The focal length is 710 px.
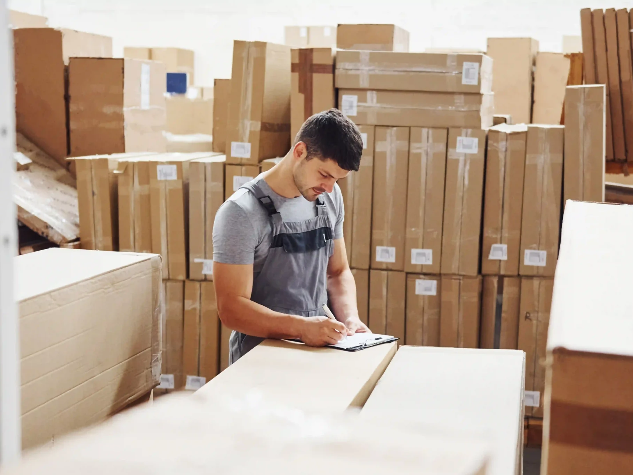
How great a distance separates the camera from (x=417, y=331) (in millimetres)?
3845

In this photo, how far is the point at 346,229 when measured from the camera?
378 cm

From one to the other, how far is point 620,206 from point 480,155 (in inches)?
69.7

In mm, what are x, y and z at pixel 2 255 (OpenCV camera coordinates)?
(-317, 18, 719)

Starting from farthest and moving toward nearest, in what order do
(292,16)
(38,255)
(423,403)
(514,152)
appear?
(292,16), (514,152), (38,255), (423,403)

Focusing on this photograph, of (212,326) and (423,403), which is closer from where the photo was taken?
(423,403)

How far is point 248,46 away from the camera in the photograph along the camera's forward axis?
376 cm

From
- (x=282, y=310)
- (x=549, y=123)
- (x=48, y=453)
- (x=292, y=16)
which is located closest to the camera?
(x=48, y=453)

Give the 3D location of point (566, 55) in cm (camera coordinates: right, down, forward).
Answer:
(170, -124, 488)

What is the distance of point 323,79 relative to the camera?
3666mm

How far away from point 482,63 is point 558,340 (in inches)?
120

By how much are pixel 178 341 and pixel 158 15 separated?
19.1 ft

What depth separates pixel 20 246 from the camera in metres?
3.87

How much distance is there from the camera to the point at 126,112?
4.53 metres

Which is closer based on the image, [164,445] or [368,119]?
[164,445]

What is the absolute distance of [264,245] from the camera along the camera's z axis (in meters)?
2.34

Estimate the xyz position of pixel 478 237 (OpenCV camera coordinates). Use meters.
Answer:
(0.84, 0.00, 3.72)

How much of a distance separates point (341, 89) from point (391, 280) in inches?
40.9

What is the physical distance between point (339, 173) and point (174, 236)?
1757mm

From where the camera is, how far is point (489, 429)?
1400 mm

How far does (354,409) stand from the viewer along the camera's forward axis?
5.22 feet

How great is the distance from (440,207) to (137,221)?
164 centimetres

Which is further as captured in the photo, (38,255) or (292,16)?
(292,16)
